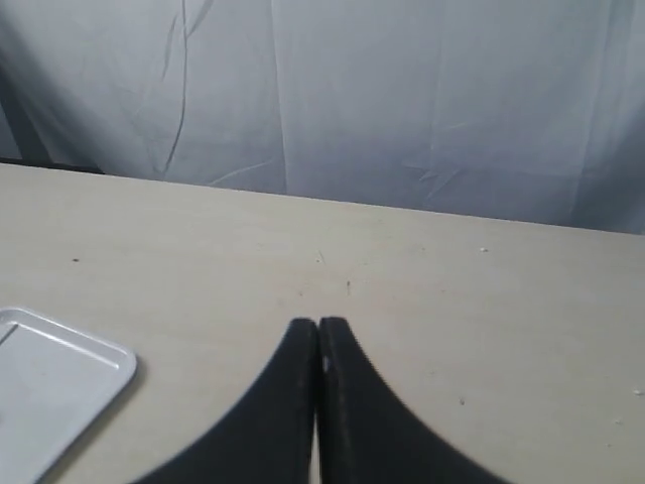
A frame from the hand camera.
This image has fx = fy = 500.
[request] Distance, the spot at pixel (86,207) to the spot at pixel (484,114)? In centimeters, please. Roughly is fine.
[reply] I'd say 59cm.
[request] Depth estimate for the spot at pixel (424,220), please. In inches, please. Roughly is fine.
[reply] Approximately 27in.
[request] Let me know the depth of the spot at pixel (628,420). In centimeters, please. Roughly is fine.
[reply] Maybe 44cm.
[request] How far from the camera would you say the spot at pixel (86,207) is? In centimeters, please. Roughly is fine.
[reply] The camera is 72cm from the spot at pixel (86,207).
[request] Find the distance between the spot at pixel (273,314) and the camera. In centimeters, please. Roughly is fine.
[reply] Looks like 54cm.
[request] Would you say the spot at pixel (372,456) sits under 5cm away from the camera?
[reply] No.
